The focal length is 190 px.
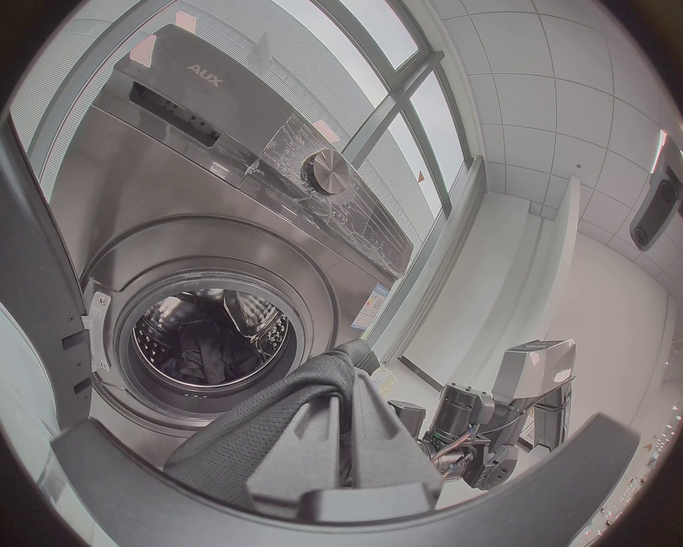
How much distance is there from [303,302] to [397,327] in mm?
1796

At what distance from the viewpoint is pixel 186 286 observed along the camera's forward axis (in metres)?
0.18

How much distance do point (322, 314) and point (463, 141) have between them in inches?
104.75

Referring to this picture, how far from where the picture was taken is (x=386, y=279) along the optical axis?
1.309 feet

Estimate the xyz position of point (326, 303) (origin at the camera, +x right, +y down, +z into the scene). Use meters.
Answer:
(-0.026, 0.056, 0.328)

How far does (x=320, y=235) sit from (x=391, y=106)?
131.4 centimetres

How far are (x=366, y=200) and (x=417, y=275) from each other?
1.91 m

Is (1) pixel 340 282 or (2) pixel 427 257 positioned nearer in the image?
(1) pixel 340 282

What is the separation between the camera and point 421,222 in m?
1.87

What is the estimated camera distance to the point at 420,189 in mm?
1623

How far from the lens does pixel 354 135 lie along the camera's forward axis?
3.381 feet

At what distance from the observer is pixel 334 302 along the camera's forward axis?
1.099 ft

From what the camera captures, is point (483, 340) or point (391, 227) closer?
point (391, 227)

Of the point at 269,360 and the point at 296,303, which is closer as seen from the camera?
the point at 296,303

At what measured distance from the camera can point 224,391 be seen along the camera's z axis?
32.7 centimetres

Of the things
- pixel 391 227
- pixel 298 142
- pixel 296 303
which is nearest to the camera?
pixel 298 142

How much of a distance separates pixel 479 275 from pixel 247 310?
263.4 centimetres

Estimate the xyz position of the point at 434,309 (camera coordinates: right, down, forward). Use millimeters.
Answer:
(1265, 495, 2296)

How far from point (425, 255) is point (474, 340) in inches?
49.56

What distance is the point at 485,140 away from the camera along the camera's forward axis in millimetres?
1513

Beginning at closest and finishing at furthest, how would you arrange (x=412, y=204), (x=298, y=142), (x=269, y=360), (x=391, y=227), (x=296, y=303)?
(x=298, y=142) < (x=296, y=303) < (x=391, y=227) < (x=269, y=360) < (x=412, y=204)

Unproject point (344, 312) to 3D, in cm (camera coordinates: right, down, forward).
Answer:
(0.7, 7.8, 36.0)

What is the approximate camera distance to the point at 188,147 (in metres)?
0.13
